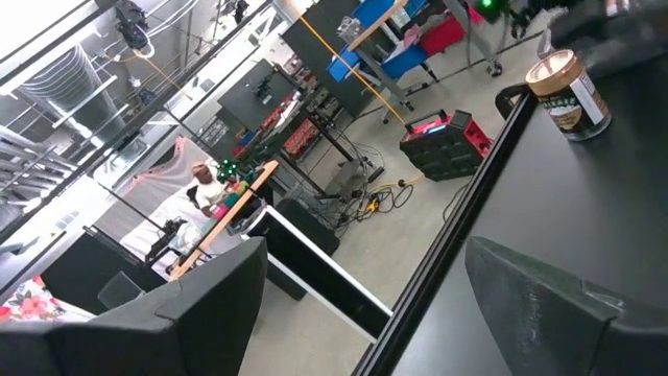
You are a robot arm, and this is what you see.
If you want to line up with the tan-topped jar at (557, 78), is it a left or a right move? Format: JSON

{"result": "right"}

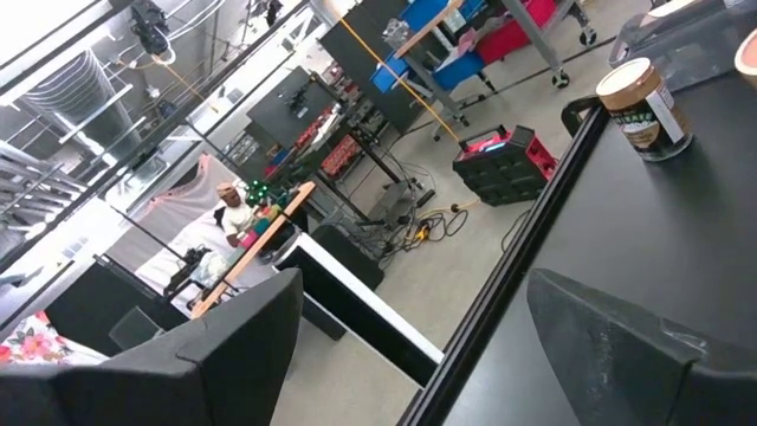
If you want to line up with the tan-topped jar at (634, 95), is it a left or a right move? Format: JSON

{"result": "right"}

